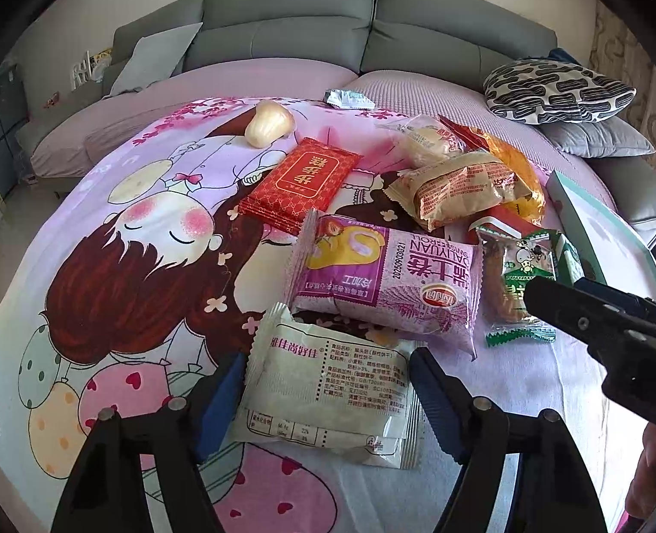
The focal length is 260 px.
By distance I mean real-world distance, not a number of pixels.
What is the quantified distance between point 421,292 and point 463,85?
95.5 centimetres

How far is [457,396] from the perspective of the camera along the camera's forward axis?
7.3 centimetres

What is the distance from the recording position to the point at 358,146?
0.251 m

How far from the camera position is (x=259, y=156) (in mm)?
217

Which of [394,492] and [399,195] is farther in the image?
[399,195]

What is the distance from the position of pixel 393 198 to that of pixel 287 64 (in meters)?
0.746

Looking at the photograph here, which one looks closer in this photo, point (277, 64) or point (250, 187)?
point (250, 187)

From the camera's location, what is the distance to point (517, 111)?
0.388 m

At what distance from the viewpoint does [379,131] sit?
0.925 feet

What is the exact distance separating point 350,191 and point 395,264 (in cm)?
10.3

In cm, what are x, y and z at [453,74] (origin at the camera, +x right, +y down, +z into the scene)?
(42.8, -67.0, 65.6)

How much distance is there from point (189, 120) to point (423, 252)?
343 mm

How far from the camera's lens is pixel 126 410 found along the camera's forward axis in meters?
0.089

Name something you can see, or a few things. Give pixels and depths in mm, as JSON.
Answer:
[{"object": "cartoon-print cloth", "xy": [125, 252], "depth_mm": 146}, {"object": "pale cream packet", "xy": [328, 386], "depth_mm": 97}]

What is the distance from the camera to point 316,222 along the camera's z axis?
0.144 metres

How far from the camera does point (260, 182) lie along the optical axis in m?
0.199

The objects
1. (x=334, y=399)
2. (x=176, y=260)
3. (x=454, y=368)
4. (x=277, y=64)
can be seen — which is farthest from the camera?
(x=277, y=64)

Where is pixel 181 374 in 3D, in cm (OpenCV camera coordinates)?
(-7.2, 5.2, 10.7)
